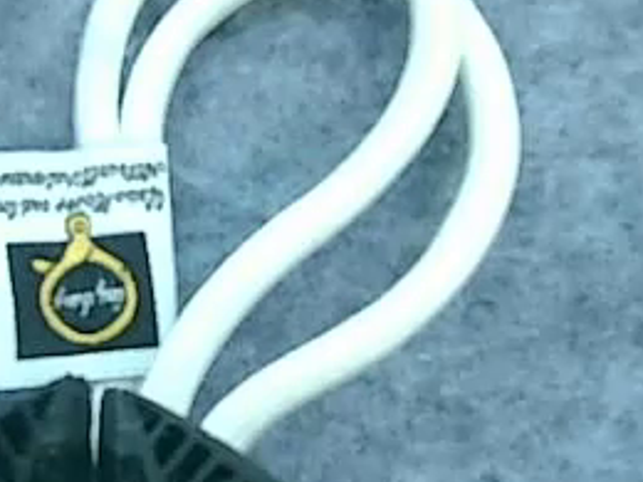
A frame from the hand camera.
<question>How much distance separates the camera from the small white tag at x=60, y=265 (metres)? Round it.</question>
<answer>Around 0.14 m</answer>
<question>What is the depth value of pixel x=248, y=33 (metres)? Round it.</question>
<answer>Around 0.14 m</answer>
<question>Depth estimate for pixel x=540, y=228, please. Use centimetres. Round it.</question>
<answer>Around 14 cm</answer>
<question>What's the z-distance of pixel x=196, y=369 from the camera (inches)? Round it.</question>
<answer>Around 5 in</answer>
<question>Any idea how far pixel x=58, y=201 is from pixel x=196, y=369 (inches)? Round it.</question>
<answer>Around 1 in</answer>
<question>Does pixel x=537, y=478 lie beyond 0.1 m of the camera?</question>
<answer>Yes</answer>
